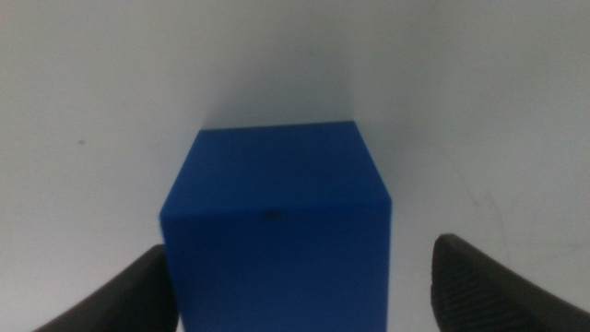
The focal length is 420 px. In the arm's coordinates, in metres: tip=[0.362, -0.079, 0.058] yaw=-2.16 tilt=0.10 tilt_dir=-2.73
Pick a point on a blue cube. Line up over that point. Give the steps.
Blue cube: pixel (276, 221)
Where the gripper would land: (308, 274)
Gap right in the image ≈ -0.009 m
Gap up in the image ≈ 0.028 m
Image right, in the arm's axes = (cos(yaw), sin(yaw)) = (cos(-2.16), sin(-2.16)) = (-0.556, -0.831)
Image up, in the arm's axes = (-sin(yaw), cos(yaw)) = (0.831, -0.556)
Move = gap right × image right + gap up × image up = -0.009 × (-0.556, -0.831) + 0.028 × (0.831, -0.556) = (0.028, -0.008) m
Target = tip + move = (0.362, -0.079) + (0.028, -0.008) = (0.390, -0.087) m
Distance to move = √(0.028² + (-0.008)²) = 0.029 m
Lined up before the move (within 0.02 m)? 0.029 ≥ 0.02, so no
